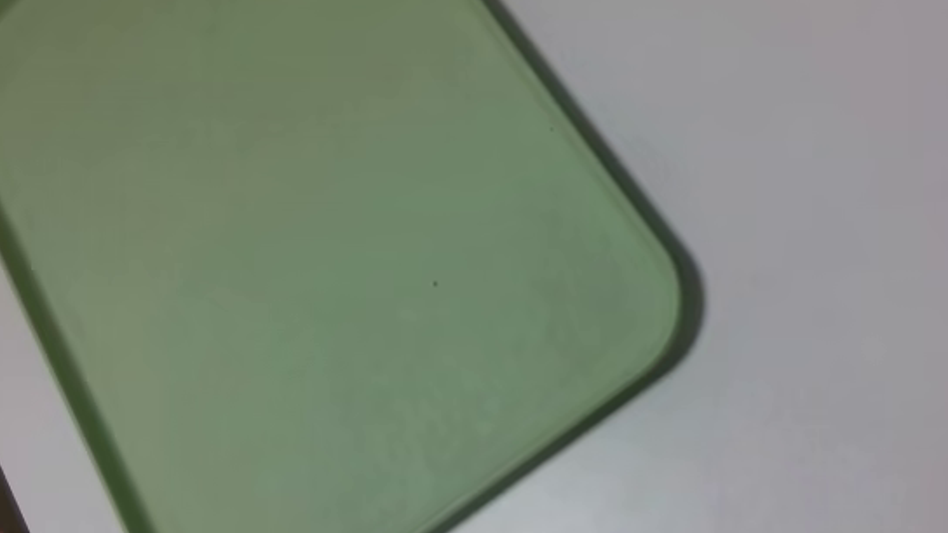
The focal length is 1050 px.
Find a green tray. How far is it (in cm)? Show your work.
Pixel: (335, 270)
Edges: (57, 370), (519, 40)
Span in pixels = √((519 − 57)² + (370 − 40)²) = 568 px
Actual span ≈ 26.9 cm
Distance from the camera = focal length × actual span ÷ span in pixels = 1050 × 26.9 ÷ 568 = 49.7 cm
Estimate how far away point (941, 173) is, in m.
0.38
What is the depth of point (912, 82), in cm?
38.4
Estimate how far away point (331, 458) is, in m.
0.45
